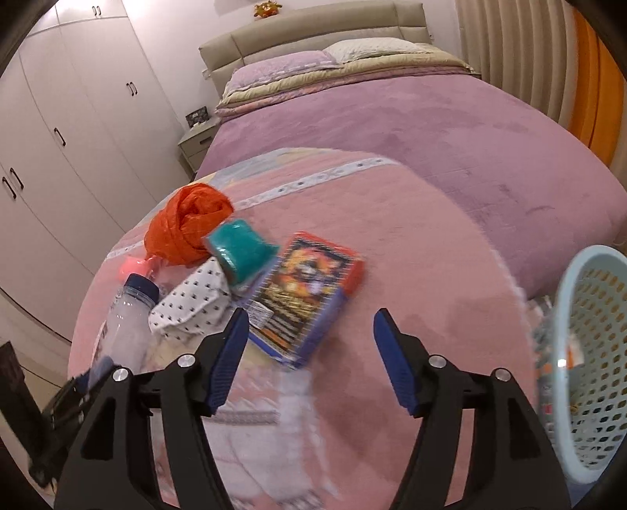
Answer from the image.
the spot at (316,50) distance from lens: 47.0 in.
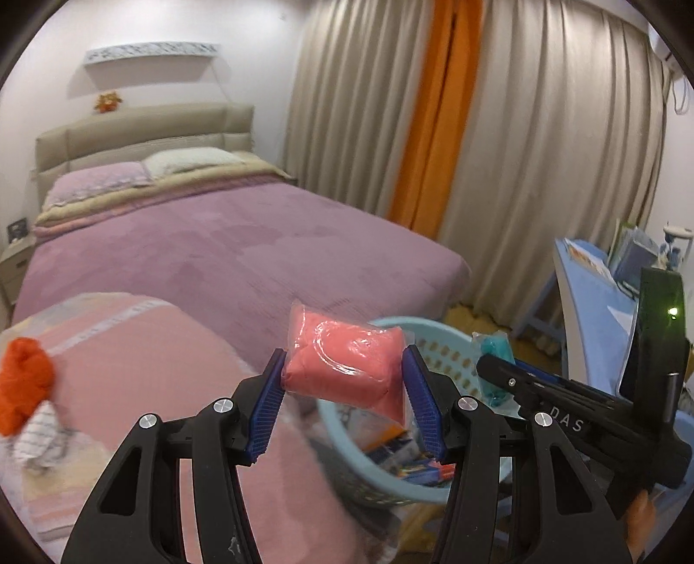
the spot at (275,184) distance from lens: 66.8 in.
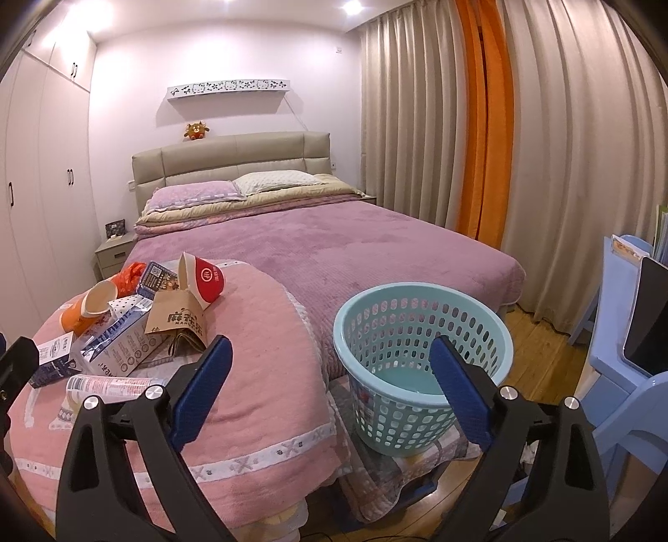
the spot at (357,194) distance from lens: 79.7 in.
